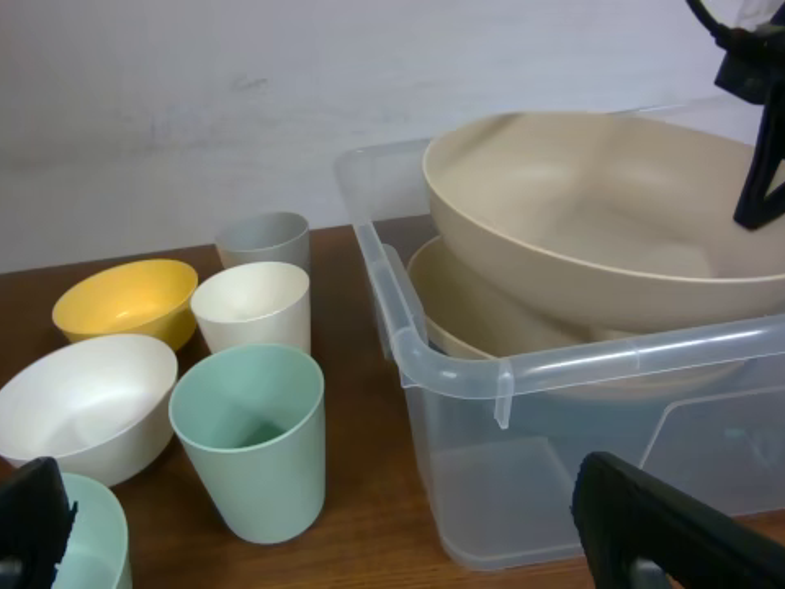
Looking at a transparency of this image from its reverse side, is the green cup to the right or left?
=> right
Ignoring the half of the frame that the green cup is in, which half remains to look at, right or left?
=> right
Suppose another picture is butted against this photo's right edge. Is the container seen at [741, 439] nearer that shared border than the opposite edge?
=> yes
